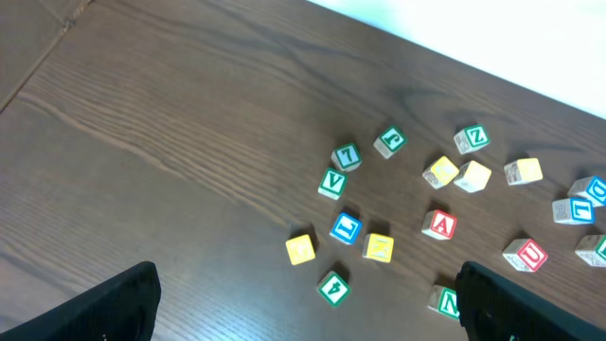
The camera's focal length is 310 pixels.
- Determine if the end effector, advanced 0.6 metres along its pointing direction, would still be short of the yellow-topped cube at (440, 173).
(A) Yes (B) No
- (B) No
- Tell me the distance from the camera to the red-lettered wooden cube at (525, 255).
(A) 0.751 metres (B) 1.464 metres (C) 2.851 metres (D) 0.386 metres
- (D) 0.386 metres
- Tell me which way, left or right, the TCP should go for the blue cube at (347, 225).
(A) right (B) left
- (A) right
- Before grasping the yellow-topped cube at (440, 173), should you move the gripper right?
(A) No (B) Yes
- (B) Yes
- Fingertips to the yellow cube at (299, 246): how far?
(A) 0.925 metres (B) 0.520 metres (C) 0.164 metres (D) 0.292 metres
- (D) 0.292 metres
- Distance the end effector must still advance to draw level with the blue cube at (347, 225)?
(A) 0.475 metres (B) 0.248 metres
- (B) 0.248 metres
